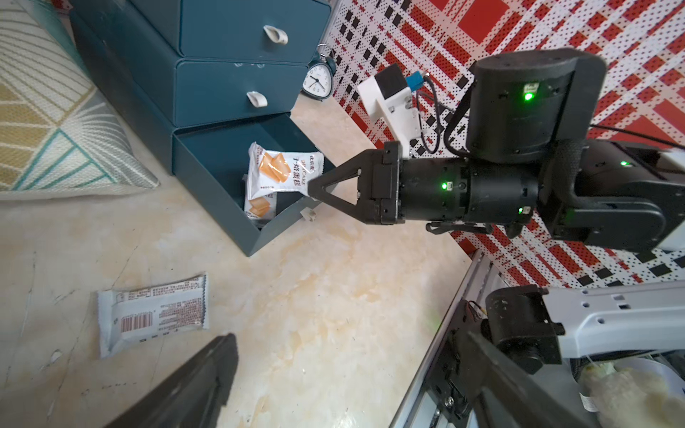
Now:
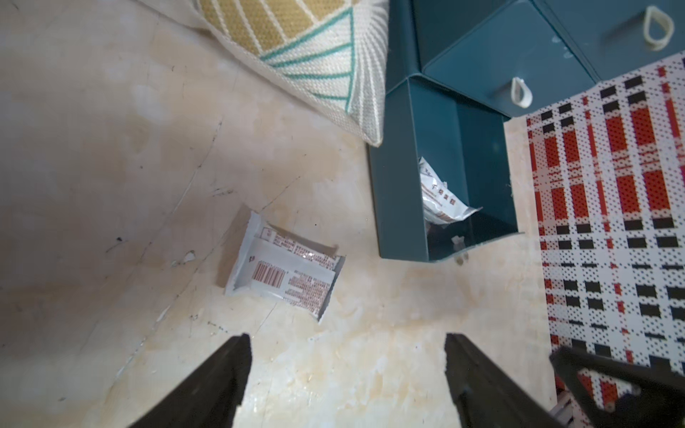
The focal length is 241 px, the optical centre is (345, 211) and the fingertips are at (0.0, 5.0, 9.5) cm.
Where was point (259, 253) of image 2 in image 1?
[119, 313]
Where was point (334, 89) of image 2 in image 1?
[87, 176]
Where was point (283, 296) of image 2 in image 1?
[159, 328]
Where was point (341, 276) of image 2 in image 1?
[213, 287]
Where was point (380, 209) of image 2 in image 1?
[224, 225]
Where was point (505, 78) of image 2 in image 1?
[241, 96]
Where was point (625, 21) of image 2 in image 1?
[262, 37]
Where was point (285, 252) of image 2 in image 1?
[144, 299]
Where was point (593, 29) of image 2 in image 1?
[253, 48]
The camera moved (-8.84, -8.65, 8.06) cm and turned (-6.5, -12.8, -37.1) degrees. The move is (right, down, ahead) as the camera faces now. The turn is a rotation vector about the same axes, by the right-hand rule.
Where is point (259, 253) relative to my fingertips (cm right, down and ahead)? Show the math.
In image 1: (119, 313)
Lens distortion: small
Corrected for the turn = (119, 313) rotated by (6.5, 12.8, 37.1) degrees = (198, 157)
Disparity in y = 157 - 253 = -96 px
Pixels from centre = 157 - 211 = -54 px
Depth = (focal length · move down - pixels from centre · move ahead) / disparity = (241 · (-8.65) - (-54) · 8.06) / (-96) = (-2084.65 - (-435.24)) / (-96) = -1649.41 / (-96) = 17.2 cm
Right of the camera ≈ -6.2 cm
Down from the camera ≈ 2.8 cm
Offset = (right, down, depth) - fingertips = (-6.2, 2.8, 17.2) - (0.0, 5.0, 9.5) = (-6.2, -2.2, 7.7) cm
Is that point where the fingertips would close? no
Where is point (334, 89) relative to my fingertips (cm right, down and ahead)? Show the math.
In image 1: (87, 176)
Lens distortion: small
Corrected for the turn = (87, 176) rotated by (6.5, 12.8, 37.1) degrees = (237, 40)
Disparity in x = 237 - 334 = -97 px
Pixels from centre = 237 - 345 = -108 px
Depth = (focal length · move right - pixels from centre · move ahead) / disparity = (241 · (-8.84) - (-108) · 8.06) / (-97) = (-2130.44 - (-870.48)) / (-97) = -1259.96 / (-97) = 13.0 cm
Right of the camera ≈ -0.6 cm
Down from the camera ≈ -6.2 cm
Offset = (right, down, depth) - fingertips = (-0.6, -6.2, 13.0) - (0.0, 5.0, 9.5) = (-0.6, -11.2, 3.5) cm
Is that point where the fingertips would close? no
